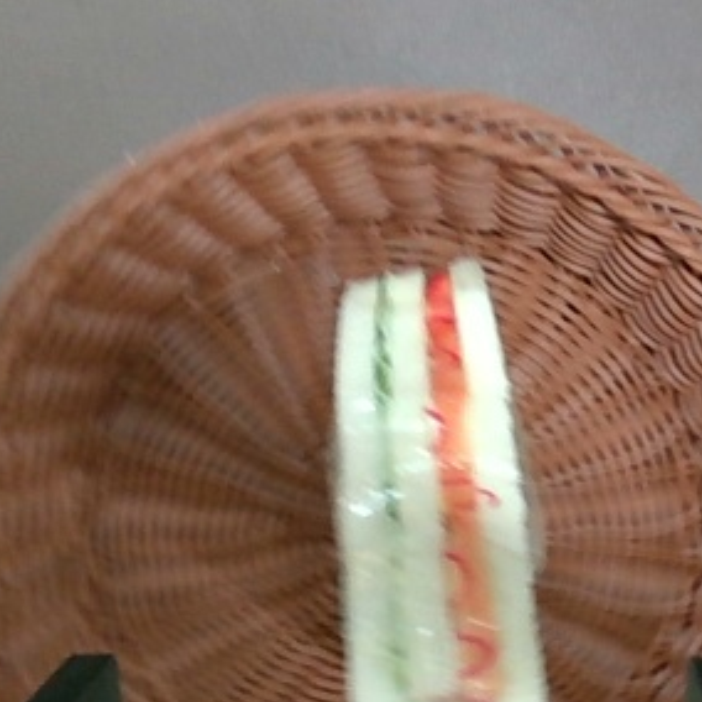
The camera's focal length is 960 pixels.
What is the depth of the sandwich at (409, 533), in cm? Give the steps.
Actual span: about 5.2 cm
Edge pixels: (337, 540), (529, 524)
Span in the image = sqrt((529 - 337)^2 + (540 - 524)^2) = 193 px
Depth = focal length * actual span / span in the image = 960 * 5.2 / 193 = 25.9 cm
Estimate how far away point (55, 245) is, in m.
0.286
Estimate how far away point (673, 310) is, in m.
0.315
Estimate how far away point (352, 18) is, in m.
0.337
